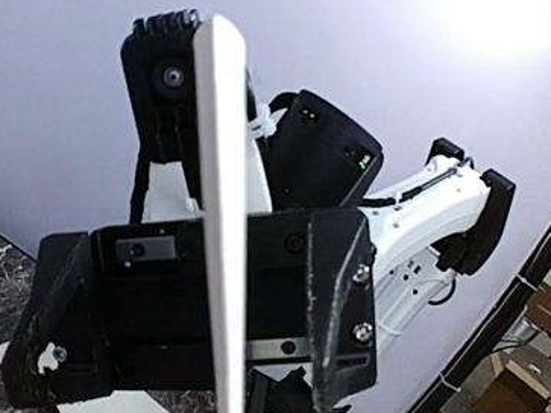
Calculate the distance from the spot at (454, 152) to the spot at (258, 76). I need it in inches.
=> 12.8 inches.
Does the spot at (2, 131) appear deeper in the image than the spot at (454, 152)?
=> Yes.
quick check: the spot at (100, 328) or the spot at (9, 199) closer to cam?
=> The spot at (100, 328).
